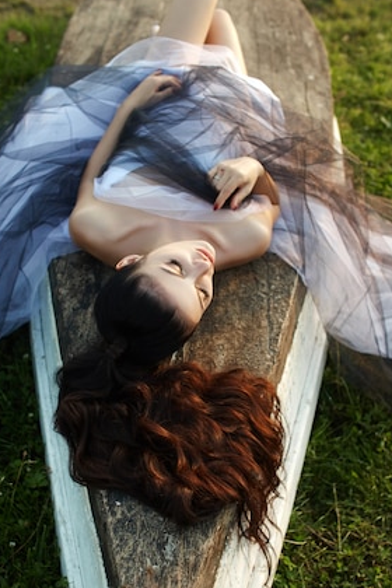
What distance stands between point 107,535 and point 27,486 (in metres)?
0.85

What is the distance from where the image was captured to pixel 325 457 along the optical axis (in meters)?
3.43

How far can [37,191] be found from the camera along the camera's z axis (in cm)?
356

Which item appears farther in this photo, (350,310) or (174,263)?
(350,310)

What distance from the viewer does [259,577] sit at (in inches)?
108

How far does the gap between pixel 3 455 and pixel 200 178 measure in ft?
4.96

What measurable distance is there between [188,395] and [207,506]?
1.27ft

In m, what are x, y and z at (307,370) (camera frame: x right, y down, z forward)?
(0.50, 0.34, 3.36)

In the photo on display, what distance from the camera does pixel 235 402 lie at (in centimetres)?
263

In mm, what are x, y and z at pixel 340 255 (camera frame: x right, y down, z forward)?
(656, -173, 3437)

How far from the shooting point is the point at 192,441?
2.50 meters

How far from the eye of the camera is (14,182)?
11.8ft

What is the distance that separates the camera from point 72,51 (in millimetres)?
4830

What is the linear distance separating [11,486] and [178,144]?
5.51 ft

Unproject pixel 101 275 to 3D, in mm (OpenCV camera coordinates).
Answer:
(-419, -83, 3341)

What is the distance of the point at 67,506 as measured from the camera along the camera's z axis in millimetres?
2830

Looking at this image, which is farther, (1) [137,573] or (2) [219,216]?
(2) [219,216]

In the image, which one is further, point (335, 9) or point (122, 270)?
point (335, 9)

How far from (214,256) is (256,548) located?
1.15m

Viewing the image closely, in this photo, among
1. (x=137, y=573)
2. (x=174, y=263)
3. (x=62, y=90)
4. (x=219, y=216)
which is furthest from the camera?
(x=62, y=90)

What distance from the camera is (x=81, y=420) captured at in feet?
8.51

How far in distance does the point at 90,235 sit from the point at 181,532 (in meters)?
1.38

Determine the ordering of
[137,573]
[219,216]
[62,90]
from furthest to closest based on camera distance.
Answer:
1. [62,90]
2. [219,216]
3. [137,573]
